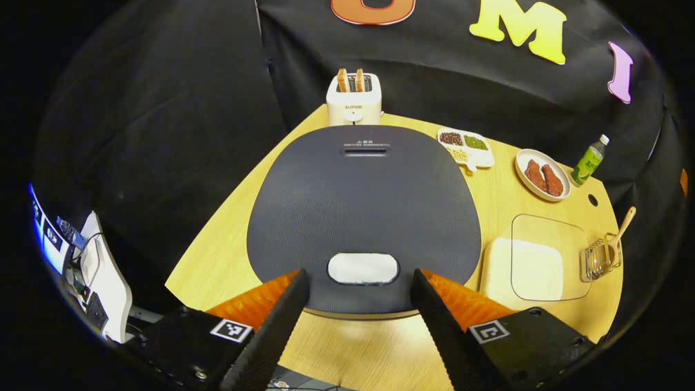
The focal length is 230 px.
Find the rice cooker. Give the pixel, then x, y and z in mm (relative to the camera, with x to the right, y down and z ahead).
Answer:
(365,220), at (14, 23, 177)

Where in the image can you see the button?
[364, 269]

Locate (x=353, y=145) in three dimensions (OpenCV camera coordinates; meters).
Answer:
(0.006, -0.062, 0.234)

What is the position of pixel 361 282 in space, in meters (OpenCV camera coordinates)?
(0.009, 0.071, 0.145)

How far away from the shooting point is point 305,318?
0.871 feet

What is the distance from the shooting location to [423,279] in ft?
0.418

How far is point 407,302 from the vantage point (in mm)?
134

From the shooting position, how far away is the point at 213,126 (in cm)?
62.3

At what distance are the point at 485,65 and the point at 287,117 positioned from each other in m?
0.759

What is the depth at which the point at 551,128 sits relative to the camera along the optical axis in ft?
1.557

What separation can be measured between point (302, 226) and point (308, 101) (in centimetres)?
72.0

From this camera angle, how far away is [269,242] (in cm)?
17.1

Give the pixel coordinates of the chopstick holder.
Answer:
(599, 259)

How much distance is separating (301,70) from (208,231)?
65.0 cm

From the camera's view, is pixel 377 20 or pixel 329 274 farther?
pixel 377 20

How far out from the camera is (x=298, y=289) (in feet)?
0.418

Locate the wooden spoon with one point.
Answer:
(623, 227)

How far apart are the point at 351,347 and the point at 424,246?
0.688 feet

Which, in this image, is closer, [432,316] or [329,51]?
[432,316]

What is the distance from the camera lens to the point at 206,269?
312 mm

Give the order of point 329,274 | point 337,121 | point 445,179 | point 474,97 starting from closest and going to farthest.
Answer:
point 329,274, point 445,179, point 337,121, point 474,97
